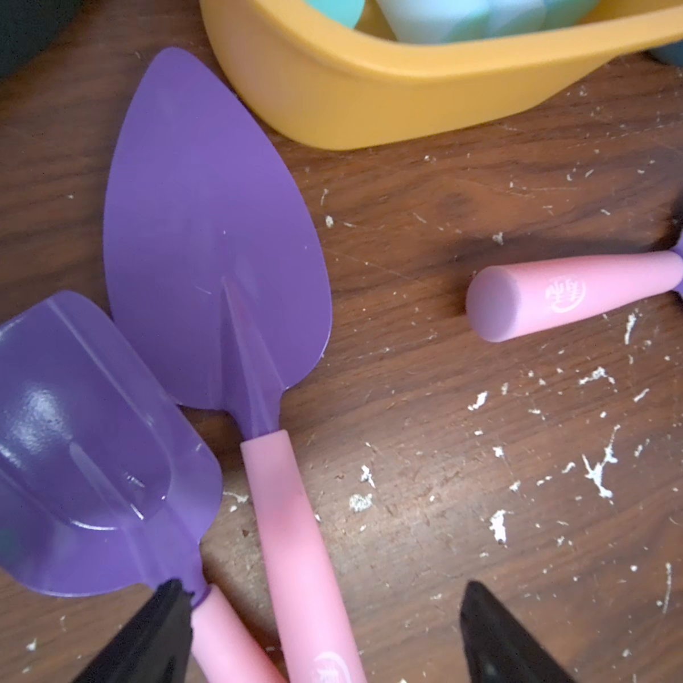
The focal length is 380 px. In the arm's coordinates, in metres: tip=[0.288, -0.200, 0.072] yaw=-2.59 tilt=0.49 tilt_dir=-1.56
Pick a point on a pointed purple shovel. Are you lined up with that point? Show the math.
Pointed purple shovel: at (218, 286)
Where the gripper would land: (293, 528)
Offset right in the image: about -0.023 m
Offset up in the image: about 0.075 m
Image right, in the arm's axes = (cos(yaw), sin(yaw)) = (cos(-2.59), sin(-2.59)) = (-0.852, -0.524)
Image up, in the arm's axes = (-sin(yaw), cos(yaw)) = (0.524, -0.852)
Move = offset right * image right + offset up * image up = -0.023 * (-0.852, -0.524) + 0.075 * (0.524, -0.852) = (0.059, -0.052) m
Target = tip + move = (0.288, -0.200) + (0.059, -0.052) = (0.347, -0.252) m
Length of the move = sqrt(0.059^2 + (-0.052)^2) = 0.079 m
Lined up (within 0.02 m)? 0.079 >= 0.02, so no
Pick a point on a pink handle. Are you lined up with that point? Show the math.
Pink handle: at (309, 608)
Where the gripper would land: (293, 528)
Offset right in the image: about 0.004 m
Offset up in the image: about -0.022 m
Image right, in the arm's axes = (cos(yaw), sin(yaw)) = (cos(-2.59), sin(-2.59)) = (-0.852, -0.524)
Image up, in the arm's axes = (-sin(yaw), cos(yaw)) = (0.524, -0.852)
Move = offset right * image right + offset up * image up = 0.004 * (-0.852, -0.524) + (-0.022) * (0.524, -0.852) = (-0.015, 0.017) m
Target = tip + move = (0.288, -0.200) + (-0.015, 0.017) = (0.273, -0.183) m
Length of the move = sqrt((-0.015)^2 + 0.017^2) = 0.023 m
Lined up (within 0.02 m)? 0.023 >= 0.02, so no
